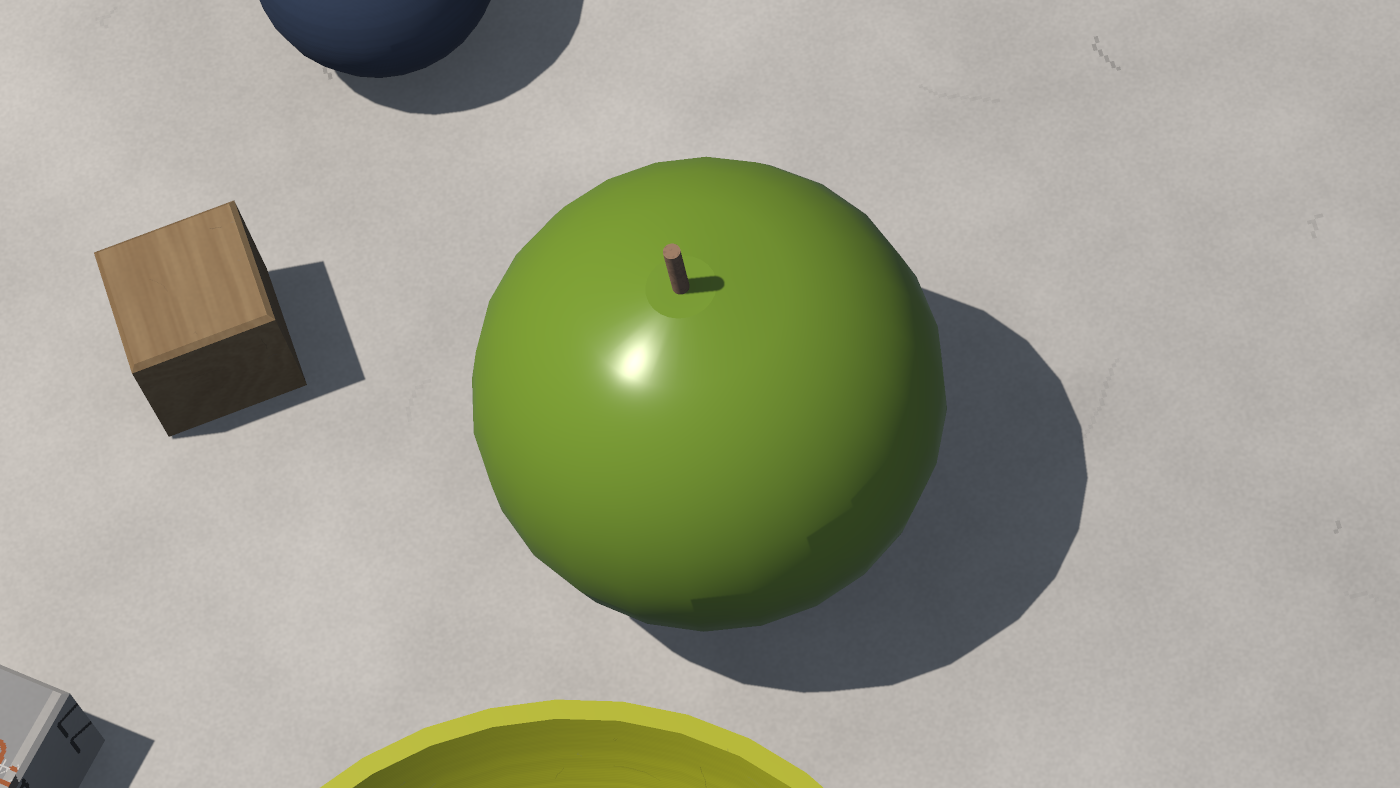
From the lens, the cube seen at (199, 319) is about 537 millimeters away.
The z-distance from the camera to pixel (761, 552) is 484 millimeters.
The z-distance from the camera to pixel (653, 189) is 494 millimeters.
